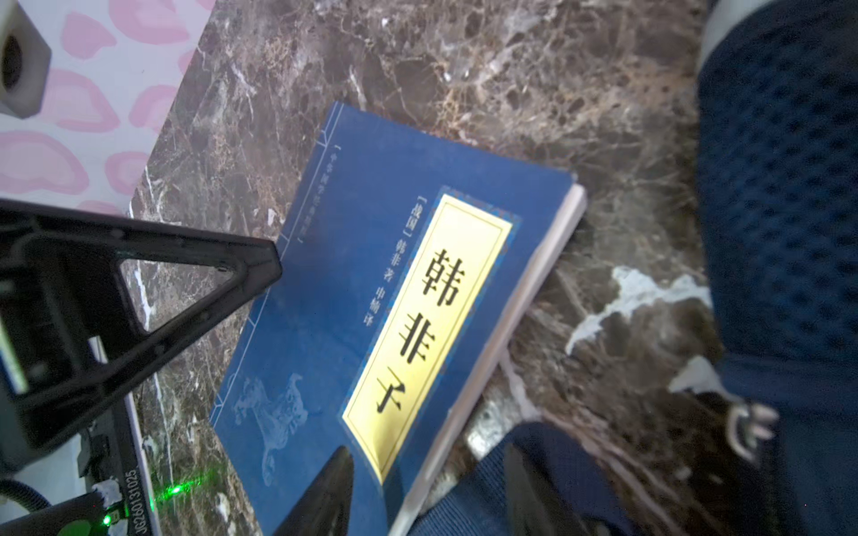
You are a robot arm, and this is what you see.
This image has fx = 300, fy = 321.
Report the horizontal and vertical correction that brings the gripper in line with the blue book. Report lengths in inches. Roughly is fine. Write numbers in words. Right zero inches / up two inches
